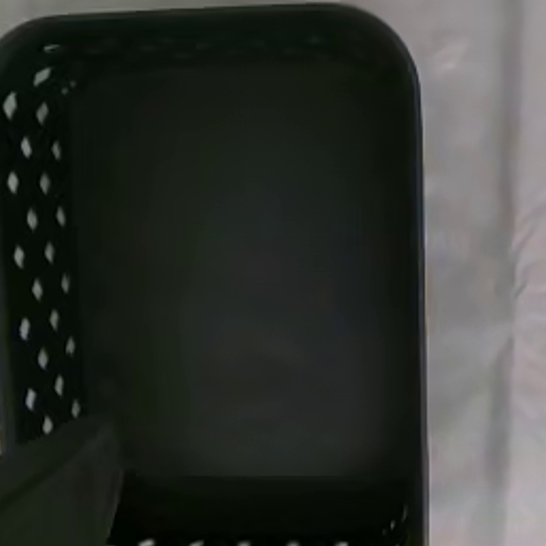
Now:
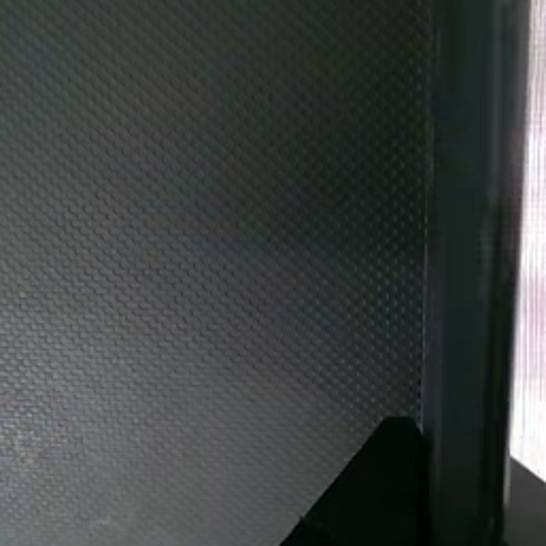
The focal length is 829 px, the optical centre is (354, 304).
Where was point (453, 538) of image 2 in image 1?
on the gripper
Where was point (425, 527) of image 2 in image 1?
on the gripper
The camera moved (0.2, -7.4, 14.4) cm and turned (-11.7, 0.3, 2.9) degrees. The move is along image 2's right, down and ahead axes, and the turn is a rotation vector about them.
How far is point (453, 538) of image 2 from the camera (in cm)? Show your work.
Match in image 1: it moves with the camera, so can't triangulate
Depth by eye ~ 7.3 cm
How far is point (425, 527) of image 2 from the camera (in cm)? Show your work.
Match in image 1: it moves with the camera, so can't triangulate
Depth by eye ~ 7.5 cm
